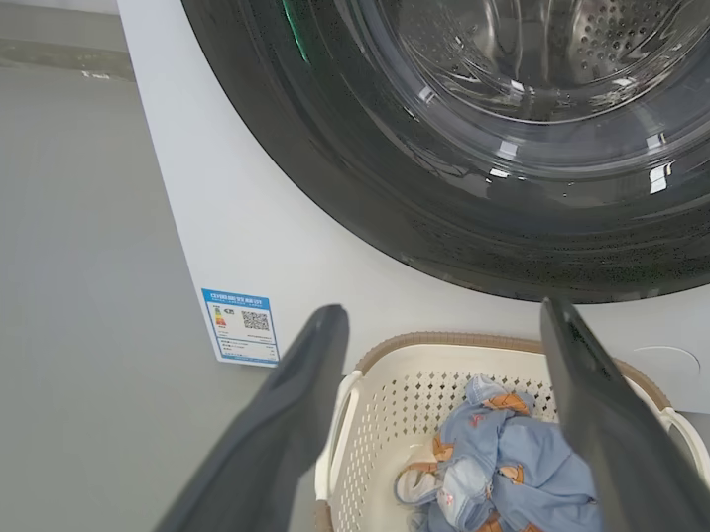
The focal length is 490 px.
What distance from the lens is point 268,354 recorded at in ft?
1.833

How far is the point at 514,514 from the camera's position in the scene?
389 mm

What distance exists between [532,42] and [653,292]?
0.215 m

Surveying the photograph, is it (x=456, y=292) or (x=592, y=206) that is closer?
(x=592, y=206)

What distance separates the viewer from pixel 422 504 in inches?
17.32

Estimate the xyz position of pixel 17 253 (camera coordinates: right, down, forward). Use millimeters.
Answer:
(-446, -20, 745)

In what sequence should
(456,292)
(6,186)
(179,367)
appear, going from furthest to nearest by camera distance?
(6,186) > (179,367) > (456,292)

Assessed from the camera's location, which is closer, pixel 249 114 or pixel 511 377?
pixel 249 114

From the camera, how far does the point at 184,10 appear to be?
32.5 cm

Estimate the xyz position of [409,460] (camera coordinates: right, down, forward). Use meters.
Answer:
(0.050, 0.181, 0.468)

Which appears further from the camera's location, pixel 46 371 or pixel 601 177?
pixel 46 371

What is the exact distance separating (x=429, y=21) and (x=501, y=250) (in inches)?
6.85

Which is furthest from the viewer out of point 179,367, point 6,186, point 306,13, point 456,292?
point 6,186

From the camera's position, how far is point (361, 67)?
32.2 centimetres

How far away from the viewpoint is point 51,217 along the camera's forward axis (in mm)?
806

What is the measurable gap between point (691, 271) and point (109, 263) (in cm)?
70.2

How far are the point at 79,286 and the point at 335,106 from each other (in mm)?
515

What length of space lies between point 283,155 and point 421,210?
0.341 ft

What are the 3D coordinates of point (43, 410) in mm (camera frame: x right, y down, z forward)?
(-310, 145, 567)

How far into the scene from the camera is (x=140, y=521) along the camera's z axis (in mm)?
480

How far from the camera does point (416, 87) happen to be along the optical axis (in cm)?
34.1

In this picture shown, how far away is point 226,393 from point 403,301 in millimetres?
232

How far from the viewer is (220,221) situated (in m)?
0.442
